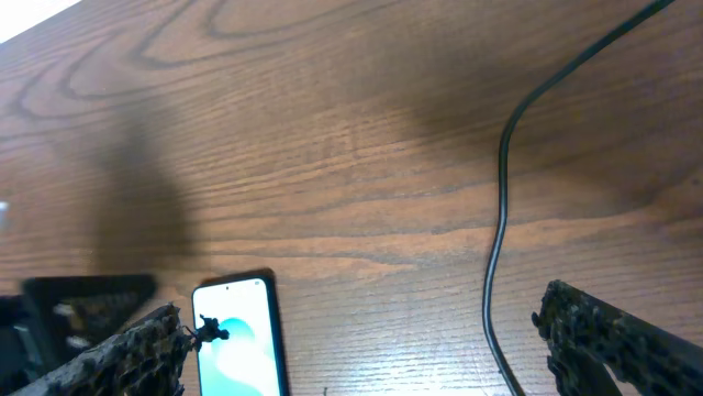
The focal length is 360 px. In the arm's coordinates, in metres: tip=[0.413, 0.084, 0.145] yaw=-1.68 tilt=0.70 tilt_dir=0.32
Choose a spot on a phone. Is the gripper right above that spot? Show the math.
Phone: at (240, 361)
Spot straight below the gripper: (427, 292)
Offset right in the picture ≈ -0.141 m
Offset up in the picture ≈ -0.055 m
Picture right, in the arm's axes = (cos(yaw), sin(yaw)) = (cos(-1.68), sin(-1.68)) = (-0.109, -0.994)
Picture up, in the arm's axes = (-sin(yaw), cos(yaw)) = (0.994, -0.109)
Move = offset right × picture right + offset up × picture up = -0.141 × (-0.109, -0.994) + (-0.055) × (0.994, -0.109) = (-0.039, 0.146) m
Target = tip + move = (0.413, 0.084) + (-0.039, 0.146) = (0.374, 0.230) m
Length of the move = √((-0.039)² + 0.146²) = 0.151 m
Lined up (within 0.02 m)? 0.151 ≥ 0.02, so no
